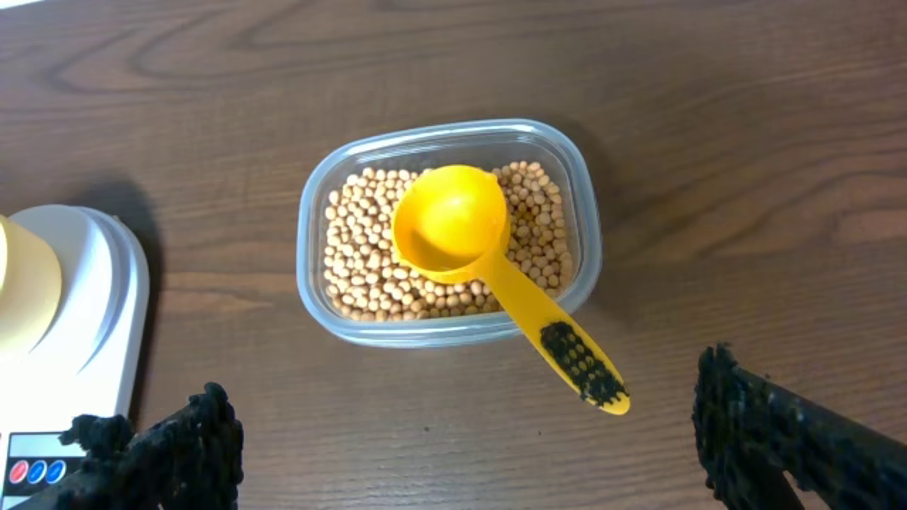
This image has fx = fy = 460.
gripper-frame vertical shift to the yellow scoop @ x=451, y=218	0.9 in down
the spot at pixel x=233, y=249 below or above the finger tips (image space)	above
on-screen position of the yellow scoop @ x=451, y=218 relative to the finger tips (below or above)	above
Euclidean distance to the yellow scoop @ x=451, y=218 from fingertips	7.2 in
